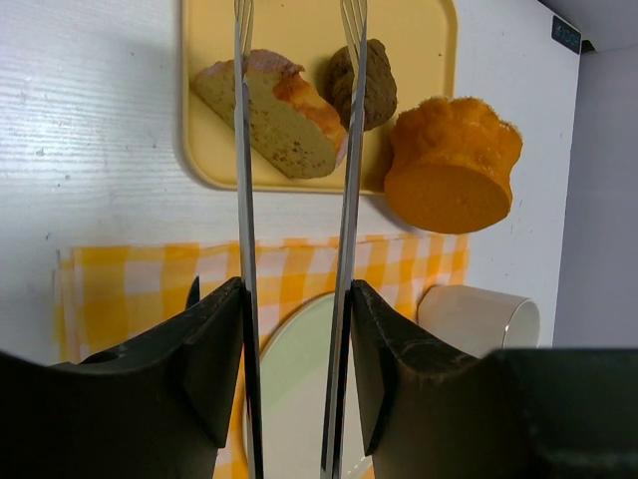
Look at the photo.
How far is the plate located at <302, 30> from me, looking through this camera in centimeters? Tell me briefly. 33.0 centimetres, roughly.
What's the straight distance from the bread located at <457, 154> over to the plate located at <302, 30> in centimeters? Answer in a sentence. The distance is about 16.6 centimetres.
how wide the bread located at <457, 154> is in centimeters? Answer in a sentence. That'd be about 9.9 centimetres.
How far is the bread located at <457, 154> from me, looking through this camera in centimeters? Tell me briefly. Close to 31.4 centimetres.
